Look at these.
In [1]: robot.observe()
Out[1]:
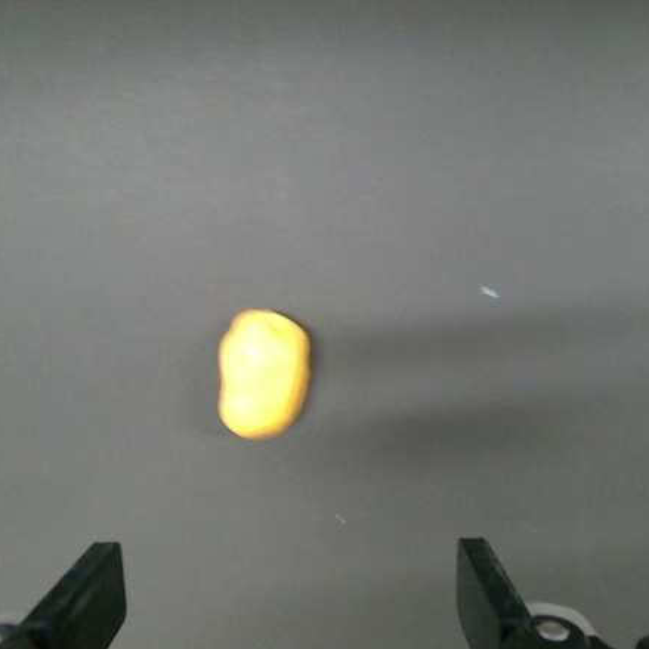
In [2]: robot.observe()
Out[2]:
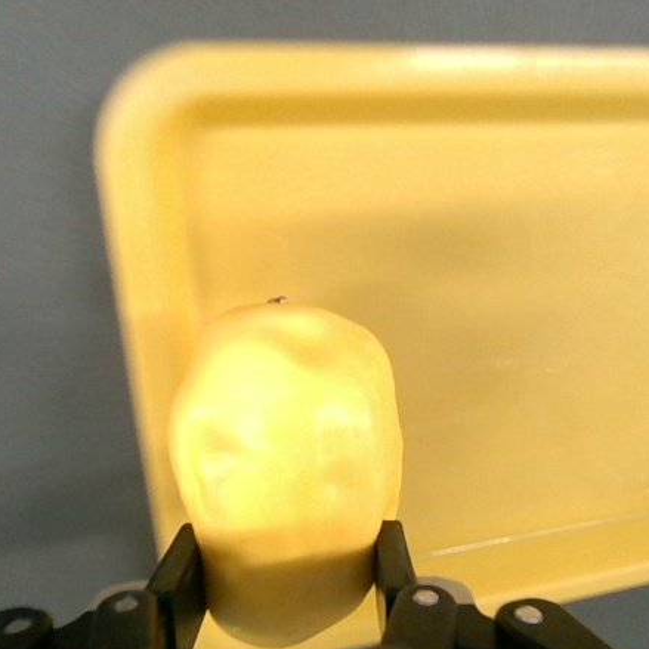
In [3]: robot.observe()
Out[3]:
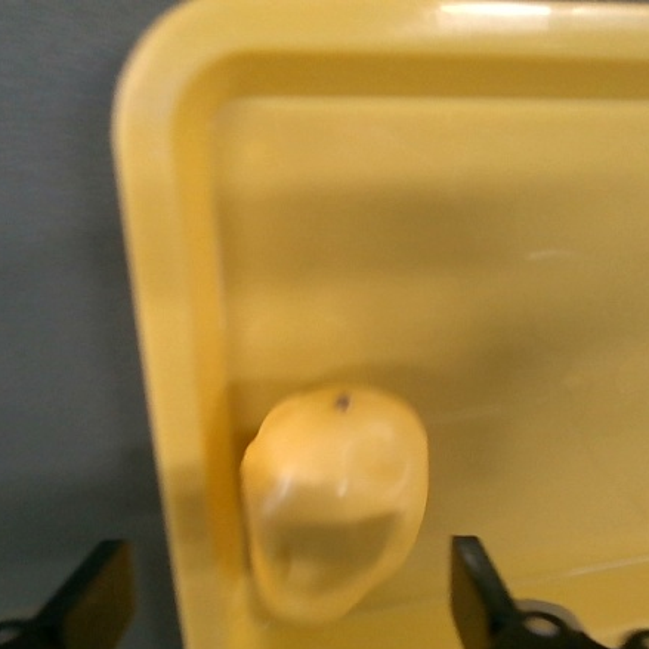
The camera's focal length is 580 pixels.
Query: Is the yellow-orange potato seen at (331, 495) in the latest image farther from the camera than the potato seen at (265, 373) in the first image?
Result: No
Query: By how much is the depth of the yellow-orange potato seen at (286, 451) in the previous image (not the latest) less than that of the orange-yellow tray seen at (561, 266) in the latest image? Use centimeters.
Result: 9.2
